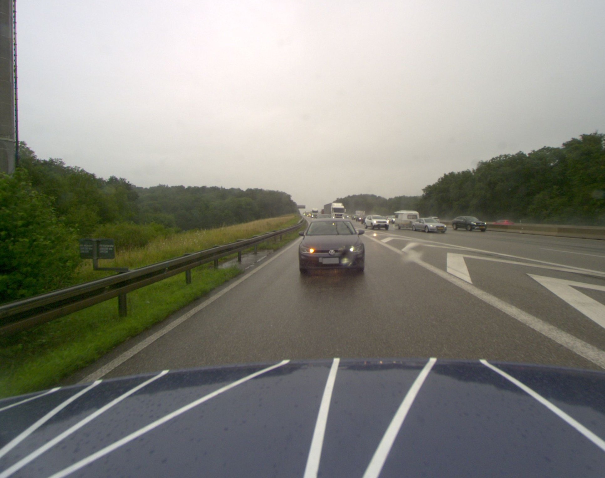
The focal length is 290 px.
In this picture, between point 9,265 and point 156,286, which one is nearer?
point 9,265

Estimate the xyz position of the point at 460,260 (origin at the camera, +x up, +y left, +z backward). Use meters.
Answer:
(-0.76, -5.54, -9.37)

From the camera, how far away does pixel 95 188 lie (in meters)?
50.7

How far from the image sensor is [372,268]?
27.9 feet

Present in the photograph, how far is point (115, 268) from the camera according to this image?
980 cm

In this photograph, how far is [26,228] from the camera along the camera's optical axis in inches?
165

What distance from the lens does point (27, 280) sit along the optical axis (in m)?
4.03

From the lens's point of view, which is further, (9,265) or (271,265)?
(271,265)

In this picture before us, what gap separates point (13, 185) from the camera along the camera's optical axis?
15.4 ft

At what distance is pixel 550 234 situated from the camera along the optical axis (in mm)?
23285

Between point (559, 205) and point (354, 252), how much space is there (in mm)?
80554

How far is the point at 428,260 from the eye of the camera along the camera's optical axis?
31.2 ft

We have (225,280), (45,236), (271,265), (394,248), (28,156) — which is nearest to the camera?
(45,236)

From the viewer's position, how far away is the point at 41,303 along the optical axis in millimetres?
4566

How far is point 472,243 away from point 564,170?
8516 cm

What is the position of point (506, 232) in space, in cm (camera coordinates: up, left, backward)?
(61, -2181, -2777)

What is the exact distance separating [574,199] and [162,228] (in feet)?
278

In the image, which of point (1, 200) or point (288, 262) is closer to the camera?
point (1, 200)

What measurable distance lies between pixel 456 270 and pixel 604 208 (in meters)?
70.4

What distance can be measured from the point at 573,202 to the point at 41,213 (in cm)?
8760

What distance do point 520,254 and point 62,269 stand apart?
13.7 m

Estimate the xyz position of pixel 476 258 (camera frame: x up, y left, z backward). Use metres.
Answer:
(-0.72, -6.37, -9.72)

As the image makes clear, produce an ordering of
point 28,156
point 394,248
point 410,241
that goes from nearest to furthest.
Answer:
point 394,248
point 410,241
point 28,156
